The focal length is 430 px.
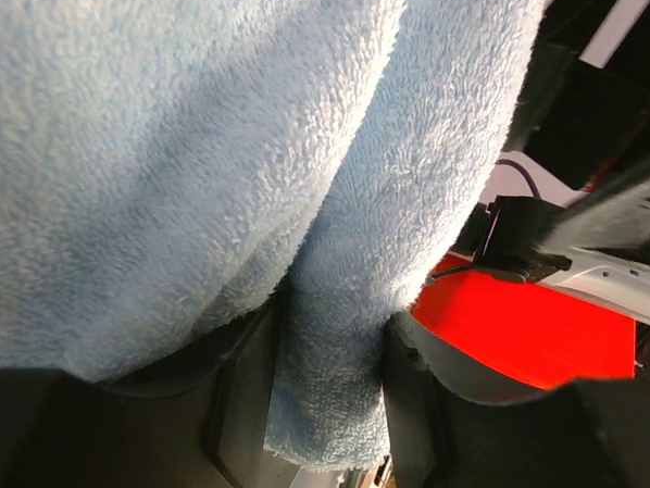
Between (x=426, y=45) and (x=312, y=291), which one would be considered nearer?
(x=426, y=45)

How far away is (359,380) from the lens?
129 mm

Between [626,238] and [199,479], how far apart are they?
0.16 meters

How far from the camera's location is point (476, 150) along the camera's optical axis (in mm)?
104

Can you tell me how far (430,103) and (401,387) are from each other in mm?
65

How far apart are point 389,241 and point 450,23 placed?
0.05 m

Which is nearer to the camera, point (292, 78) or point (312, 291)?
point (292, 78)

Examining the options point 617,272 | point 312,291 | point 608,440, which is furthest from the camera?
point 617,272

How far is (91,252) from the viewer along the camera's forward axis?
0.09 m

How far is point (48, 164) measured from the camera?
0.241ft

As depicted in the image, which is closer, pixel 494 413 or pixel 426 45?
pixel 494 413

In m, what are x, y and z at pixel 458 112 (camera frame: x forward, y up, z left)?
(0.099, 0.031, -0.031)

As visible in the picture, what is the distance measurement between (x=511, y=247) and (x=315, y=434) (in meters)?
0.36

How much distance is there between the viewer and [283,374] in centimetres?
13.6

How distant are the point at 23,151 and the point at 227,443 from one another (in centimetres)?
6.0

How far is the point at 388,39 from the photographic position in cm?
9.1

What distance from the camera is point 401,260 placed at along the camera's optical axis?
0.11 meters

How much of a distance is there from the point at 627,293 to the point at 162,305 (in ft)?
1.53

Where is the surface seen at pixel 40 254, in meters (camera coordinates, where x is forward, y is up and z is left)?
(0.077, -0.002, 0.052)

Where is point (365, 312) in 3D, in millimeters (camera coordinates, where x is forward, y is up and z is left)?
(119, -19, -11)

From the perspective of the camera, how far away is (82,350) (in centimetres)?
8.6

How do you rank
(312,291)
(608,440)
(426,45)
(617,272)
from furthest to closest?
1. (617,272)
2. (312,291)
3. (426,45)
4. (608,440)

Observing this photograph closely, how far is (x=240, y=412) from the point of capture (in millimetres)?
84
